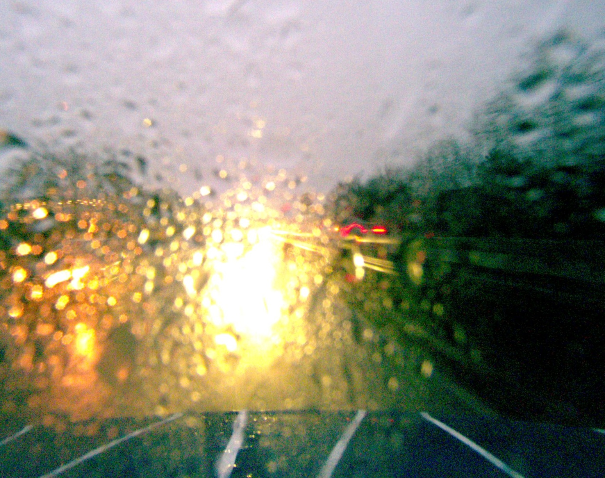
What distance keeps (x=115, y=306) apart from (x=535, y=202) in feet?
102

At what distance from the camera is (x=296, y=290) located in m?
9.51

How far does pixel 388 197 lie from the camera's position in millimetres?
55370

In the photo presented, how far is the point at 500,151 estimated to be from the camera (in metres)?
36.1

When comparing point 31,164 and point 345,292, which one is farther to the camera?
point 31,164

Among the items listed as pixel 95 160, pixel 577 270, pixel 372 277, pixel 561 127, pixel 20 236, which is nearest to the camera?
pixel 577 270

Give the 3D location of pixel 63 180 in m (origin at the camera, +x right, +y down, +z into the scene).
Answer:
(-27.33, -6.68, 36.49)

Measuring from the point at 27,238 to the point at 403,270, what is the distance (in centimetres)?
2720

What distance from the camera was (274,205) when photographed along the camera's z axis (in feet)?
65.7

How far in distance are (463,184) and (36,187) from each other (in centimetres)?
4233

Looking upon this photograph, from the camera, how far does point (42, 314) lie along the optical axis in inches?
270

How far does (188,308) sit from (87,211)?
34.1 metres

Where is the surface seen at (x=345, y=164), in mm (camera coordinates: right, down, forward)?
(2098, -3914, 19412)

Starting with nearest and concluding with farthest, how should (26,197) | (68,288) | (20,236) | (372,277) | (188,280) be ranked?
(68,288)
(372,277)
(188,280)
(20,236)
(26,197)

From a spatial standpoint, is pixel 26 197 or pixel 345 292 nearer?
pixel 345 292

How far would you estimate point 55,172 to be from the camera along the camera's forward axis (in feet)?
114

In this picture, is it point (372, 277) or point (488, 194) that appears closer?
point (372, 277)

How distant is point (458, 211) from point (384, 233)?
21.9 m

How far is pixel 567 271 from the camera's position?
4307mm

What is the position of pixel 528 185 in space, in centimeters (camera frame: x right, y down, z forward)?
(1946, -477, 3536)

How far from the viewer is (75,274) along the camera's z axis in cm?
728

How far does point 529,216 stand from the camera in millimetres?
29022

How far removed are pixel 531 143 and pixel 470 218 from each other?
809cm
